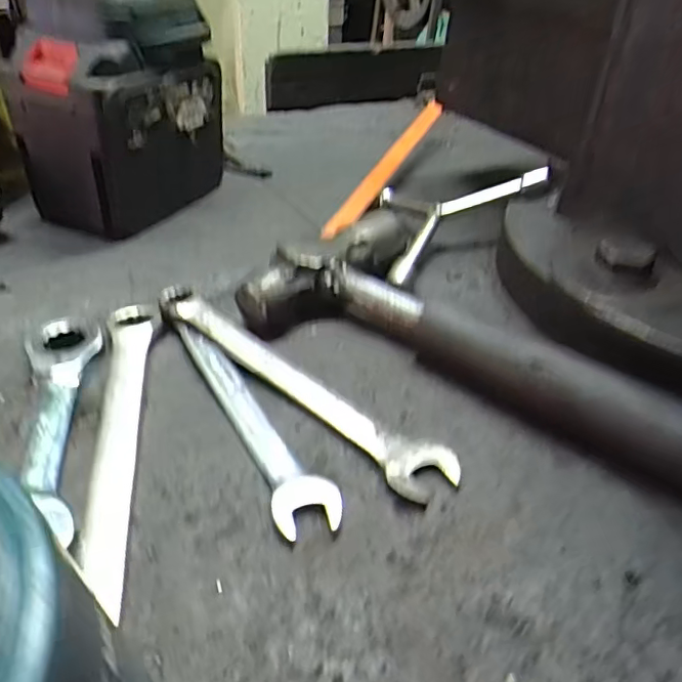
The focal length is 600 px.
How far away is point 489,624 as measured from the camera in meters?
0.176

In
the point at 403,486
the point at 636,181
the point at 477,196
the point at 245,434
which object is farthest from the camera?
the point at 477,196

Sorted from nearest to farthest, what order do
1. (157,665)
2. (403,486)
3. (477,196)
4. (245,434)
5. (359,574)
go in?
(157,665), (359,574), (403,486), (245,434), (477,196)

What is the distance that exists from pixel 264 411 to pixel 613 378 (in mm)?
134

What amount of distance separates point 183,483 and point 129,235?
19.5 centimetres

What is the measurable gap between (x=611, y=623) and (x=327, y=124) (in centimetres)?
50.4

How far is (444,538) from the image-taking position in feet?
0.658

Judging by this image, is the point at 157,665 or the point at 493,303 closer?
the point at 157,665

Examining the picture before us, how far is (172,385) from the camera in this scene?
263 mm

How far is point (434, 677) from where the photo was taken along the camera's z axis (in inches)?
6.48

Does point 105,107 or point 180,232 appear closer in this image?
point 105,107

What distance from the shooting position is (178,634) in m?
0.175

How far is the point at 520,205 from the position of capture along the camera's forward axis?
34.4 centimetres

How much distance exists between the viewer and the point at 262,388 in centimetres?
25.3

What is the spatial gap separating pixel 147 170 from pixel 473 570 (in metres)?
0.286

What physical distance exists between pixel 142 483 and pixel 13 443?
5.7 centimetres

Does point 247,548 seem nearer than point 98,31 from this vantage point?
Yes

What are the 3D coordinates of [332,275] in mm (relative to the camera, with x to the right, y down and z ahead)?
(-4, -32, 297)

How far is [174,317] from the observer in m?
0.287

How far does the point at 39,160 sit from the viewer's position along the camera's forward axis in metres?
0.343

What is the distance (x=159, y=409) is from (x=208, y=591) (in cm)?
8.7

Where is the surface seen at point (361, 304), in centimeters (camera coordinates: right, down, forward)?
(1.0, -1.7, 28.9)

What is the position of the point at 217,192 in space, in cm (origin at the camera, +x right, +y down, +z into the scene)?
(-8.8, -10.6, 42.6)
